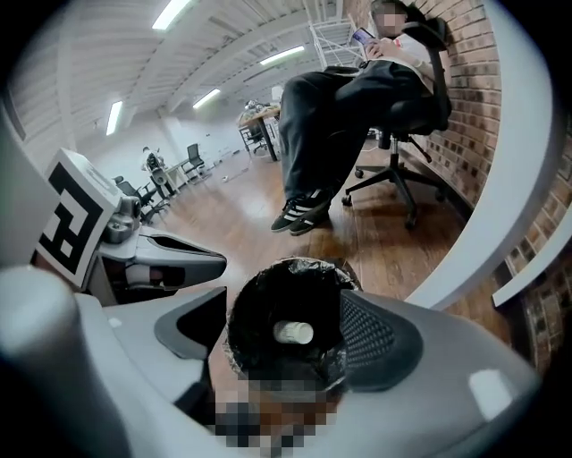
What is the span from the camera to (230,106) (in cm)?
426.7

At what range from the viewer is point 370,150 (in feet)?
4.481

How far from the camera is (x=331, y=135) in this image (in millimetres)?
407

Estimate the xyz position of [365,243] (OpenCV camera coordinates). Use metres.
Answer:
(0.357, 0.087, 0.528)

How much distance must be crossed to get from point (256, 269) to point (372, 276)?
1.616 feet

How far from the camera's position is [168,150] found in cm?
315.7

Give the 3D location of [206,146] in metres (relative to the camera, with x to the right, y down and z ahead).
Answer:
(-2.822, -2.822, 4.122)

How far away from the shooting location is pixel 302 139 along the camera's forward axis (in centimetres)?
39.8

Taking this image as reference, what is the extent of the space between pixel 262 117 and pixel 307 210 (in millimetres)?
1791

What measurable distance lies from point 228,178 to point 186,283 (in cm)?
239.7

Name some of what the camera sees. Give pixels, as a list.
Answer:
- trash bin (269,266)
- paper cup (293,333)

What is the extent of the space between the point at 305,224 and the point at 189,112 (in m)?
5.647

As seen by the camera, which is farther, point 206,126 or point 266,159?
point 206,126

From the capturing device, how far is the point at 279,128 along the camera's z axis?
459 millimetres

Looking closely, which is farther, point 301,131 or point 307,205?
point 307,205

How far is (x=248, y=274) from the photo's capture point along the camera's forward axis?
23.89 inches

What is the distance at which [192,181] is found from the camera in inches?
149.13

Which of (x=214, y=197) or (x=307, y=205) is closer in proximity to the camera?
(x=307, y=205)
